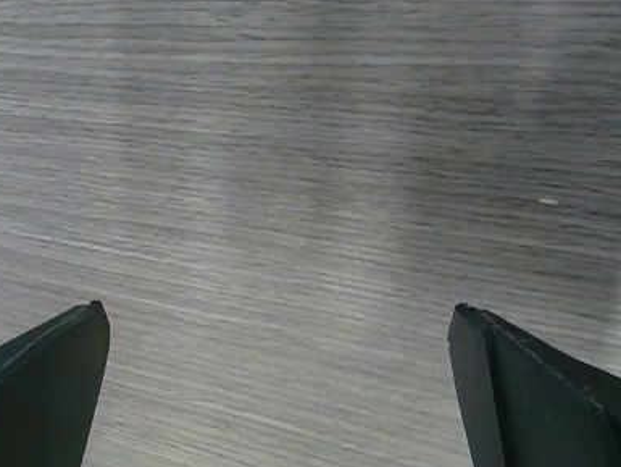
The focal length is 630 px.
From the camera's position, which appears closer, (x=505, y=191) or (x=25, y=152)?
(x=505, y=191)

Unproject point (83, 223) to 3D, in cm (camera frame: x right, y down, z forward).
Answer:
(-8.2, -0.3, 22.3)

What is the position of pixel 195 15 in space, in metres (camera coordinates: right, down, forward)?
(-0.034, -0.063, 0.184)

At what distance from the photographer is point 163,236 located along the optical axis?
0.210 meters

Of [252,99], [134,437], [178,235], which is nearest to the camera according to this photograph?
[252,99]

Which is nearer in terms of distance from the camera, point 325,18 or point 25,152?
point 325,18

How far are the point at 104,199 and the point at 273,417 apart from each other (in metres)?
0.095

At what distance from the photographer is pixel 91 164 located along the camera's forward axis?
215 mm

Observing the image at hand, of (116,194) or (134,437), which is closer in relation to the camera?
(116,194)

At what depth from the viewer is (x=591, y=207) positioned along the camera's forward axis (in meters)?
0.155

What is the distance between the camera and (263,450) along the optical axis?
0.217 meters

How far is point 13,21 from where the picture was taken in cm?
21.2

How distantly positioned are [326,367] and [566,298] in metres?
0.075

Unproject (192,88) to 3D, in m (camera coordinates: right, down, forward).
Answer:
(-0.036, -0.044, 0.191)

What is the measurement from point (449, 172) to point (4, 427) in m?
0.119

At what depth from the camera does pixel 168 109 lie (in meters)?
0.196

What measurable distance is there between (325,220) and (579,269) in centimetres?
6.9

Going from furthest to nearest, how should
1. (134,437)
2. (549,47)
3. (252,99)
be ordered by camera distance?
(134,437), (252,99), (549,47)

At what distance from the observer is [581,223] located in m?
0.157

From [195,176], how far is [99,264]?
56 mm

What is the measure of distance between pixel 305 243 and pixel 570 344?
0.255 ft

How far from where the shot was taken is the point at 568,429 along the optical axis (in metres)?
0.088

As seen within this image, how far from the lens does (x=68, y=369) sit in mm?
121
